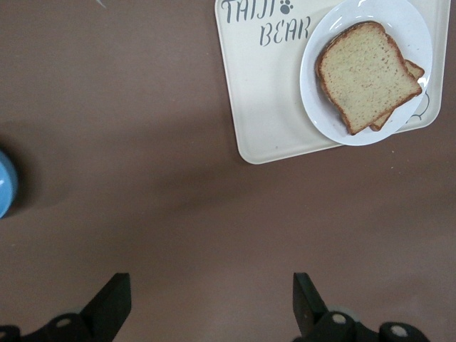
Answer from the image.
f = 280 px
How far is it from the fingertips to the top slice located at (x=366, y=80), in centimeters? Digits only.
37.5
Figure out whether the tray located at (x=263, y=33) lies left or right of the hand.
right
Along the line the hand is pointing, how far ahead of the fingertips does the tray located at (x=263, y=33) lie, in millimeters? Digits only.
268
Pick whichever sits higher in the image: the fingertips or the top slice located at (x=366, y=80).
the top slice located at (x=366, y=80)
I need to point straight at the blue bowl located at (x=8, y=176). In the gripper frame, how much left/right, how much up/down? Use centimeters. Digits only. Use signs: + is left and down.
(+29.0, -4.1)
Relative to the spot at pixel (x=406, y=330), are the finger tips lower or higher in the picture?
higher
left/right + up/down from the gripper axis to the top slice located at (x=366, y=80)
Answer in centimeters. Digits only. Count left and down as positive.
(-21.0, -17.9)
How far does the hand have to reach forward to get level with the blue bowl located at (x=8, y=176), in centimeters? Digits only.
21.0
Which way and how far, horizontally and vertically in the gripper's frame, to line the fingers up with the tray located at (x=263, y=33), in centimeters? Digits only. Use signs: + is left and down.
(-6.0, -24.9)
